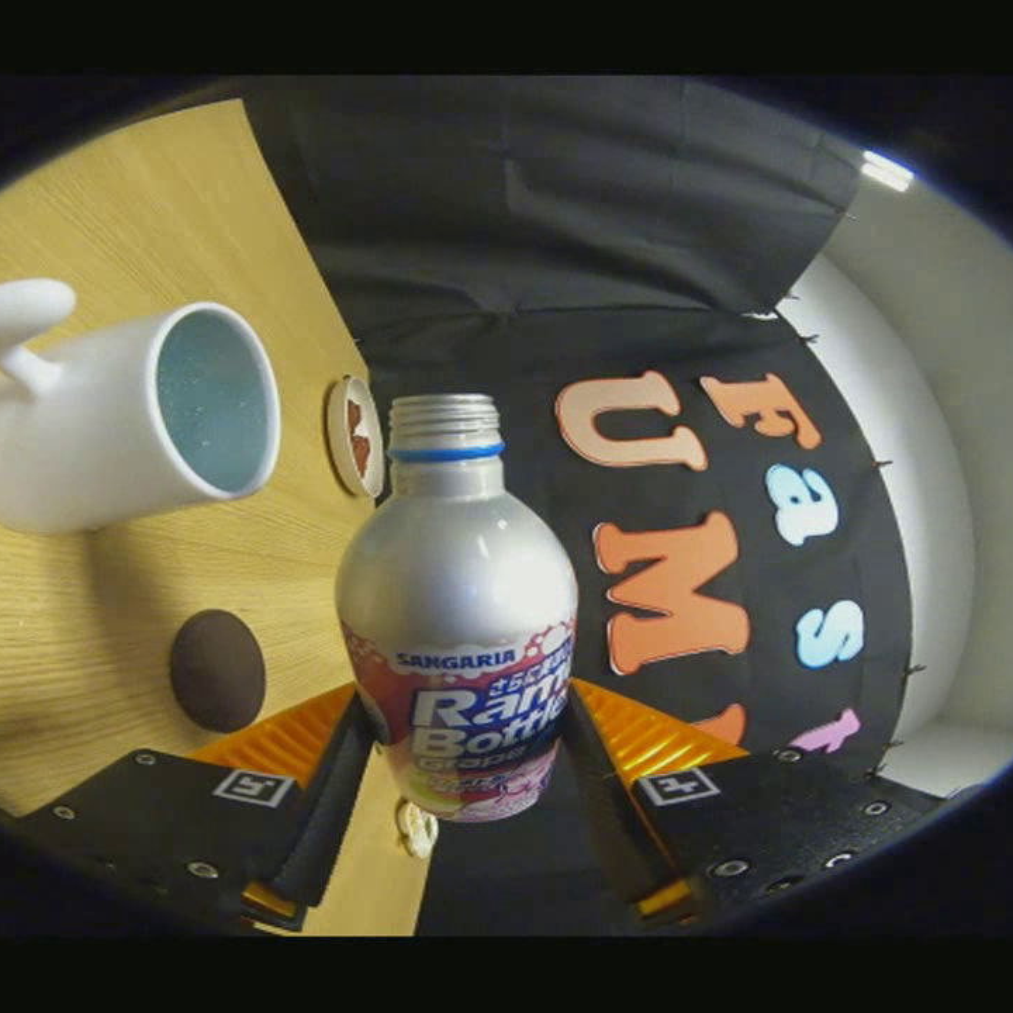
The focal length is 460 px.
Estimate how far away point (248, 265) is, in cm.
32.0
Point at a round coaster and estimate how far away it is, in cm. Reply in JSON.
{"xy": [352, 419], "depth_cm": 57.4}
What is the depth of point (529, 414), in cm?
91.3
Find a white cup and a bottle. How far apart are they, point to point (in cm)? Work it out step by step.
White cup: at (121, 431), depth ≈ 8.4 cm
Bottle: at (459, 595), depth ≈ 9.6 cm
Offset across the image ≈ 8.8 cm
Depth offset = 9.6 − 8.4 = 1.2 cm
Straight-line distance = √(offset across the image² + depth offset²) = √(8.8² + 1.2²) = 8.9 cm
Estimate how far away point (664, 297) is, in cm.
84.1
